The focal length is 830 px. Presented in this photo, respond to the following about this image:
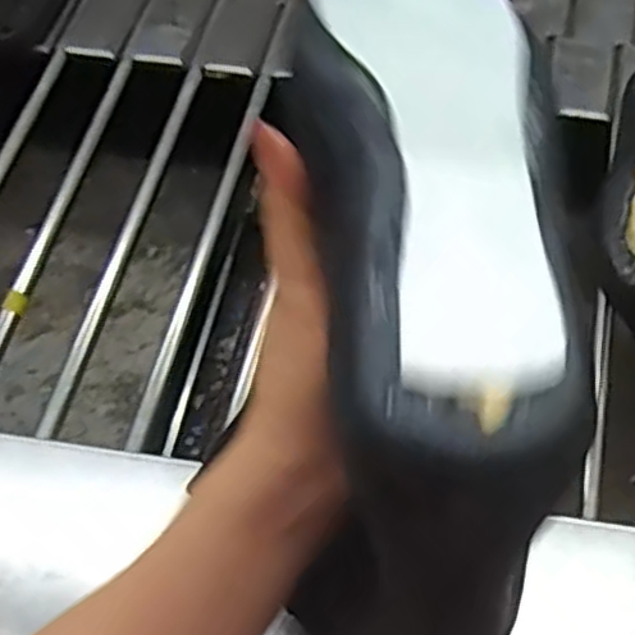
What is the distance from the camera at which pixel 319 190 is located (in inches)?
10.92

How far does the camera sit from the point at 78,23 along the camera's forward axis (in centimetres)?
83.7

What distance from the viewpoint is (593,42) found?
0.78 meters

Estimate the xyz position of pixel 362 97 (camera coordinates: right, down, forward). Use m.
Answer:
(0.016, -0.065, 0.266)

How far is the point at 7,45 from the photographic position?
80.4 centimetres

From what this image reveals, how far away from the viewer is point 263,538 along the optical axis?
31.7 centimetres

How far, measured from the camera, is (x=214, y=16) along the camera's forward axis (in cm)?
83.1

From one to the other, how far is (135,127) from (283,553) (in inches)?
22.47

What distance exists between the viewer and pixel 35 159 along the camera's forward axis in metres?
0.80

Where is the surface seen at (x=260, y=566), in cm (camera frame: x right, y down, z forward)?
(-2.2, 10.0, 32.4)

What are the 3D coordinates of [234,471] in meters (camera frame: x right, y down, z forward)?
(-0.031, 0.062, 0.322)

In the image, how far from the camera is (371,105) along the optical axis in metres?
0.26

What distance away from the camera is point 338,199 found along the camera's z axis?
10.44 inches
